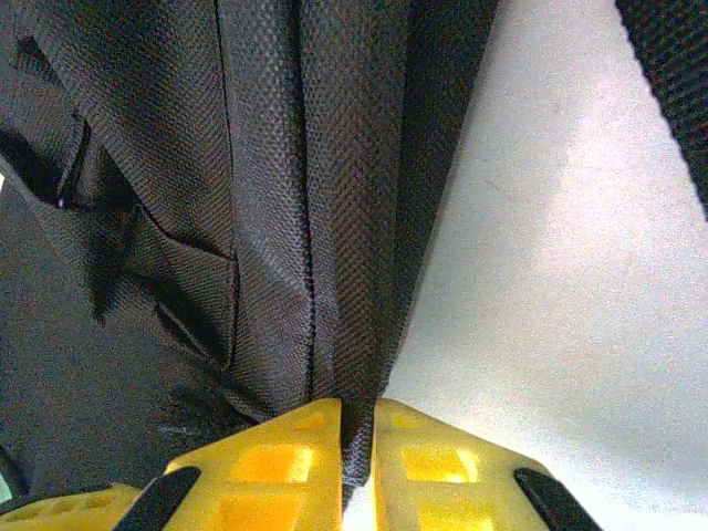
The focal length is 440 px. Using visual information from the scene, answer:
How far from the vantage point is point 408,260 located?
9.6 centimetres

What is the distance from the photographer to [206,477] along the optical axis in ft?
0.202

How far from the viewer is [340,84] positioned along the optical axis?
66 millimetres

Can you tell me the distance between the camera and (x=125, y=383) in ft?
0.588

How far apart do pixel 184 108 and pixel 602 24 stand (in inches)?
3.55

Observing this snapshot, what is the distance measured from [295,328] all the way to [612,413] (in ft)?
0.228

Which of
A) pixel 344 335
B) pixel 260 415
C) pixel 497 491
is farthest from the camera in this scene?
pixel 260 415

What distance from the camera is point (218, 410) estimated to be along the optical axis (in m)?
0.146

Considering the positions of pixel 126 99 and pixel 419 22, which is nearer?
pixel 419 22

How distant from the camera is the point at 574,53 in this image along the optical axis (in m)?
0.077

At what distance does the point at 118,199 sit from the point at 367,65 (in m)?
0.116

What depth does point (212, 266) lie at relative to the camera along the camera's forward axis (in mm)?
124

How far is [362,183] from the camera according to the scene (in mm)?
72

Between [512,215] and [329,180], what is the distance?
4.3 cm

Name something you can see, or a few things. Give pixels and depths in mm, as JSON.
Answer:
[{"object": "bag", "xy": [321, 199], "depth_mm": 76}]

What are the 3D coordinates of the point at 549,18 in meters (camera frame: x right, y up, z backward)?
(0.036, 0.046, -0.079)

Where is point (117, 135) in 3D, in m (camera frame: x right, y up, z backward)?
(-0.059, 0.033, -0.108)

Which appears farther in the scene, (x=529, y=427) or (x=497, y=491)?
(x=529, y=427)
